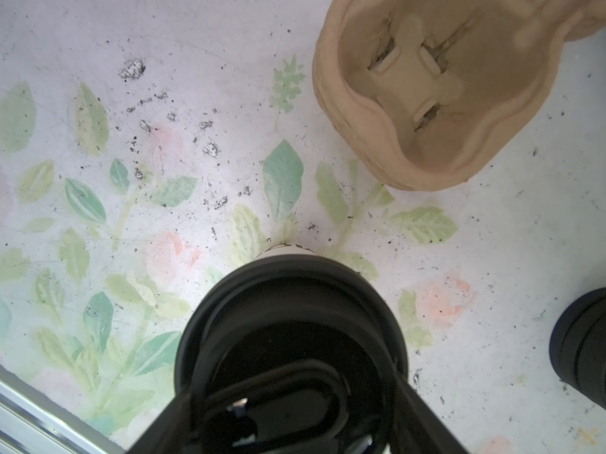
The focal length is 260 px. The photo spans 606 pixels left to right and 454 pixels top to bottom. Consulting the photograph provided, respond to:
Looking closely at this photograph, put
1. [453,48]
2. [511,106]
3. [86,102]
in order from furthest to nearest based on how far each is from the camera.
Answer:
1. [86,102]
2. [453,48]
3. [511,106]

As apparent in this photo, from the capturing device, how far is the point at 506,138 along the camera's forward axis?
0.437 feet

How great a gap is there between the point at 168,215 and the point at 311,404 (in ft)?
0.537

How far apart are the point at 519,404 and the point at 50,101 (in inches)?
17.42

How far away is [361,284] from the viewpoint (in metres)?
0.091

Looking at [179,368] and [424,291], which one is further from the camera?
[424,291]

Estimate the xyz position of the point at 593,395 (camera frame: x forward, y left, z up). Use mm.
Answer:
(193, -221, -120)

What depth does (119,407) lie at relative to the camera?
0.207 m

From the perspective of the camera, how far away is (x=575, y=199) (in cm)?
20.7

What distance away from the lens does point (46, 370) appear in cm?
19.9

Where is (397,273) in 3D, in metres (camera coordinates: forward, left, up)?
(0.206, -0.076, -0.036)

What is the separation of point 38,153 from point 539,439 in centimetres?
47.9

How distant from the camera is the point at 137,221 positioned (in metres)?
0.190

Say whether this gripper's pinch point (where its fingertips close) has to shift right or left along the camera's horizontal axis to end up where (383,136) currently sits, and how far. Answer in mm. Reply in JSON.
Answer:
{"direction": "right", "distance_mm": 42}

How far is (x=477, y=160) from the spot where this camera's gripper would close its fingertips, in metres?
0.133

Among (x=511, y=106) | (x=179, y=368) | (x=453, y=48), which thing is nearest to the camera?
(x=179, y=368)

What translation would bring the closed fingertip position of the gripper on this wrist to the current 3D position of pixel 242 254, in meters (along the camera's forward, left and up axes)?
(0.106, 0.044, 0.034)

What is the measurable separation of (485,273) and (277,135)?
19.6 cm

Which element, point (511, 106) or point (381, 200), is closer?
point (511, 106)

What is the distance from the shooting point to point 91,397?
205 millimetres

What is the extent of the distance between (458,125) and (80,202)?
25.6 centimetres

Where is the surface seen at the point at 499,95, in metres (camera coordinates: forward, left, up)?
(0.141, -0.104, 0.065)

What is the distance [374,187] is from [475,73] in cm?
8.4

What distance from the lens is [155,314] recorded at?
19.9 centimetres

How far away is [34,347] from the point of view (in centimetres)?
19.6

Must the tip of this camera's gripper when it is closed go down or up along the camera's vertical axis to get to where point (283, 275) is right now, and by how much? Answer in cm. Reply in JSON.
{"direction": "up", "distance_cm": 3.9}

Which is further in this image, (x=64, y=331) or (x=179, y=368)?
(x=64, y=331)
